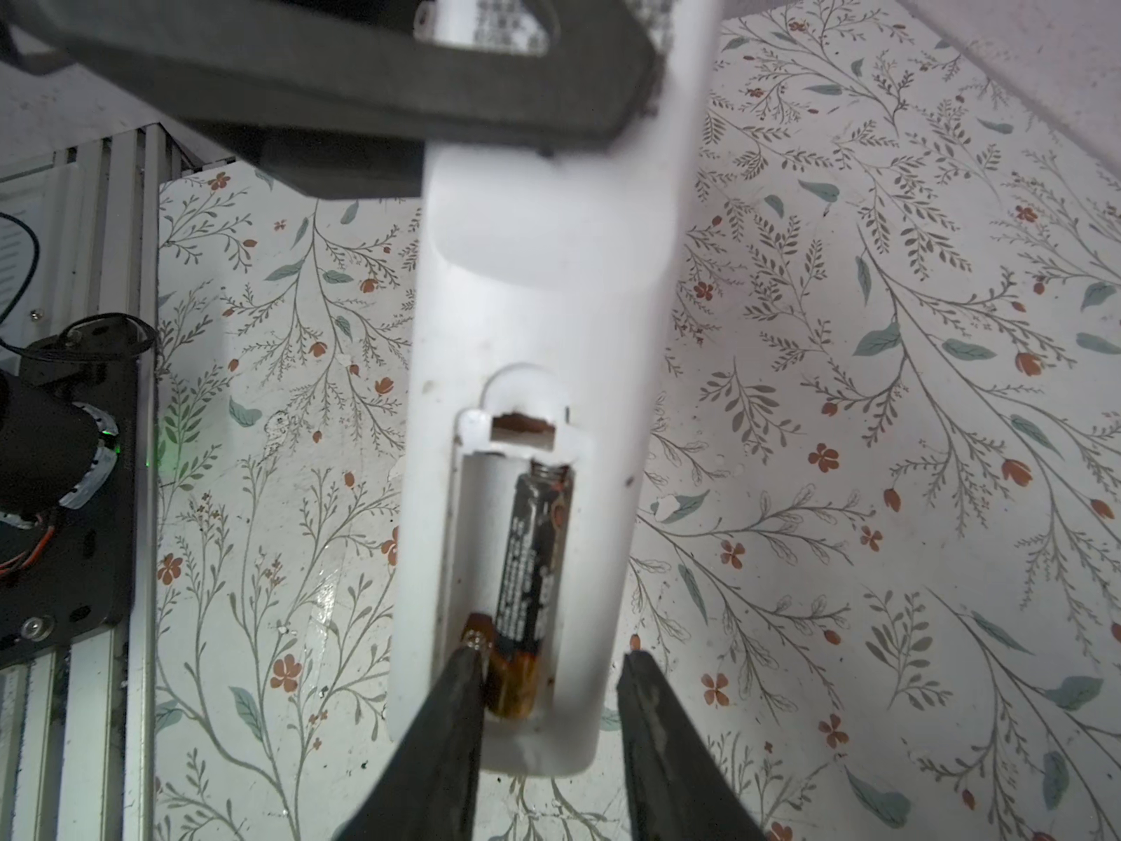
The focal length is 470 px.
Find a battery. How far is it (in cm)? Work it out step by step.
Position in the image: (537, 532)
Opposite edges: (506, 718), (547, 465)
Apparent span = √((547 − 506)² + (718 − 465)²) = 256 px
Physical span ≈ 4.5 cm
Distance = focal length × physical span ÷ apparent span = 470 × 4.5 ÷ 256 = 8.3 cm
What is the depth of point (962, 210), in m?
0.346
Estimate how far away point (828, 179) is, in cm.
36.5
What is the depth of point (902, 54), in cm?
42.6
